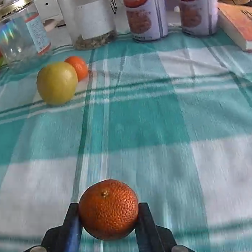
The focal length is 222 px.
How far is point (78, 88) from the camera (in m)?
0.267
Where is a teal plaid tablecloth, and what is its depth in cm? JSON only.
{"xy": [212, 140], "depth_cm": 17.5}
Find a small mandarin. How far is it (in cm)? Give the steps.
Pixel: (108, 209)
Opposite edges: (77, 210), (138, 210)
Size in pixels = 138 − 77 = 61 px
Physical size ≈ 3.0 cm
Distance from the camera = focal length × physical size ÷ size in pixels = 222 × 3.0 ÷ 61 = 10.9 cm
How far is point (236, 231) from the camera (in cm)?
12.4
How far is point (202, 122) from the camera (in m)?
0.189
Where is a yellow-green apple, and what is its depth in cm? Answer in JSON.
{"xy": [56, 83], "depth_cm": 22.8}
